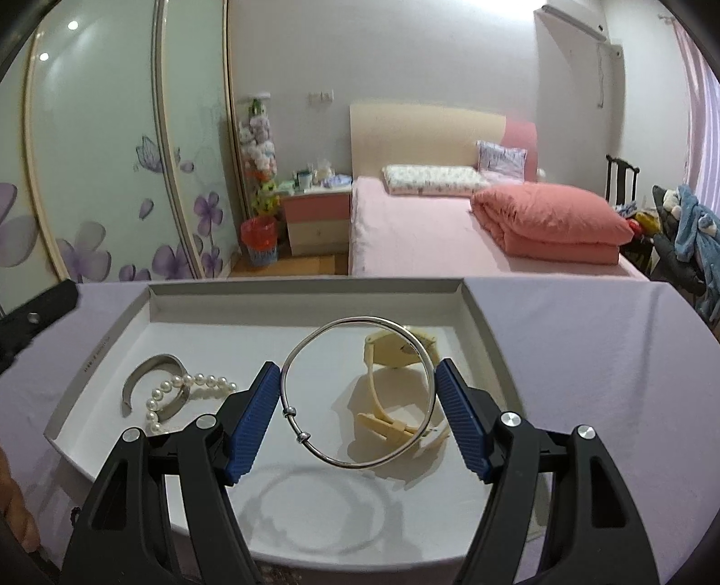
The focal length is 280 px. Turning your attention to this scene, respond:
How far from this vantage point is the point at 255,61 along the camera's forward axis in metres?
1.43

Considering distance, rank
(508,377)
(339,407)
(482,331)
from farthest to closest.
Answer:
(482,331) > (339,407) > (508,377)

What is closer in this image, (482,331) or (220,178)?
(482,331)

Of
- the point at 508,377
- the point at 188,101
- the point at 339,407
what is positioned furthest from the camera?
the point at 188,101

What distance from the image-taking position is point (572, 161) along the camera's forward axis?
5.802ft

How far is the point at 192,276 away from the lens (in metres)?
1.40

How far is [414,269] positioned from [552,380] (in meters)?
0.77

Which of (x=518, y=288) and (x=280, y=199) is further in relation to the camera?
(x=280, y=199)

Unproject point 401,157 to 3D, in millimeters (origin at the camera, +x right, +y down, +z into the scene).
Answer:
(296, -960, 1823)

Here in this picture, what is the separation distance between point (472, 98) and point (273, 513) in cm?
233.5

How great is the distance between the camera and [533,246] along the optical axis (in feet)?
3.07

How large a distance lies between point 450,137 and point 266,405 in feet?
6.95

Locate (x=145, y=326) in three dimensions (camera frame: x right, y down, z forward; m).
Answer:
(-0.230, 0.036, 0.235)

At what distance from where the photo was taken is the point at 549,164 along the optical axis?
71.47 inches

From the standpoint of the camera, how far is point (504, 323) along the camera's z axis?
0.23m

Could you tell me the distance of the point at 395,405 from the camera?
0.573 feet

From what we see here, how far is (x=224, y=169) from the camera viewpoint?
5.528ft

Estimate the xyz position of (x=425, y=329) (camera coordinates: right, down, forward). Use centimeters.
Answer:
(5.5, 3.1, 23.2)

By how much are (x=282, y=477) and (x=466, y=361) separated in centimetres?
15.4

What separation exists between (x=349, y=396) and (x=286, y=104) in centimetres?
211.5

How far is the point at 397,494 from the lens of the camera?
12.3 cm

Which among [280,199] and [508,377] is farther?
[280,199]

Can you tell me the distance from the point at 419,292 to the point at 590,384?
6.98 inches
